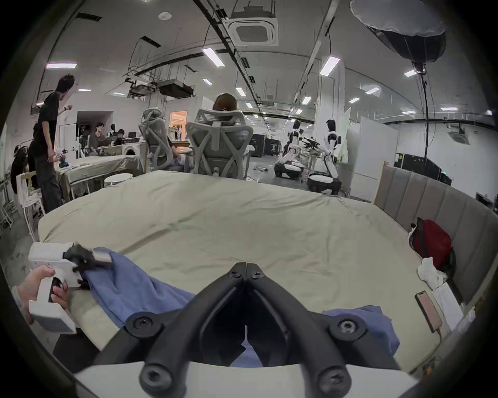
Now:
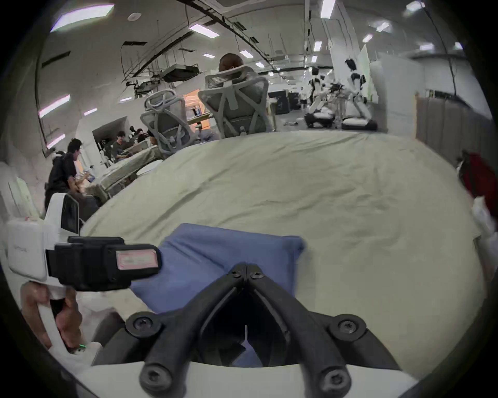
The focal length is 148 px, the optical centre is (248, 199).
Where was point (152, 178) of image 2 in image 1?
[121, 196]
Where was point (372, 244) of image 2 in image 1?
[314, 303]
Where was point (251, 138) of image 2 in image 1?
[223, 182]
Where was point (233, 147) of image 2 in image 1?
[204, 188]
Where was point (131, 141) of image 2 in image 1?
[108, 140]
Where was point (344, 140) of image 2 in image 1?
[307, 202]
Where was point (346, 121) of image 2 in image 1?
[313, 177]
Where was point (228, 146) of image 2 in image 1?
[201, 184]
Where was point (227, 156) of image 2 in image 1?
[197, 197]
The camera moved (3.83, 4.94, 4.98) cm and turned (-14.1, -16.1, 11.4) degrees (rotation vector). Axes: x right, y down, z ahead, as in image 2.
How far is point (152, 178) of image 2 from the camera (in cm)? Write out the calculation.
Same point in image 1: (121, 196)
Lens distortion: too large to triangulate
Depth by eye ≈ 72.2 cm
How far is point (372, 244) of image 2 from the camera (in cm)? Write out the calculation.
Same point in image 1: (314, 303)
Lens distortion: too large to triangulate
Depth by eye ≈ 17.8 cm
